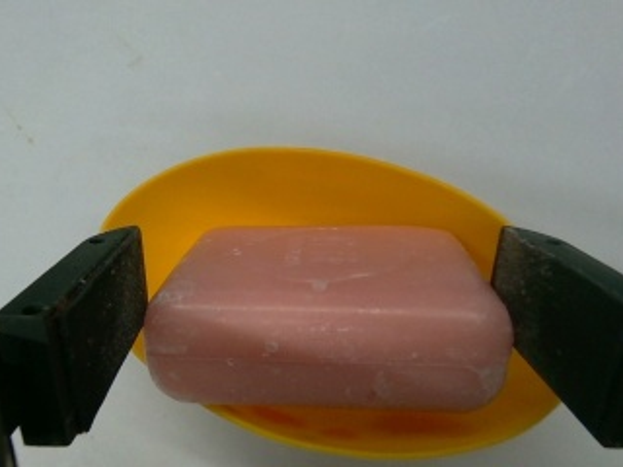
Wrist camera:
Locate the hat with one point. not found
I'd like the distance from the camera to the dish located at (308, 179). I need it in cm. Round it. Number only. 13
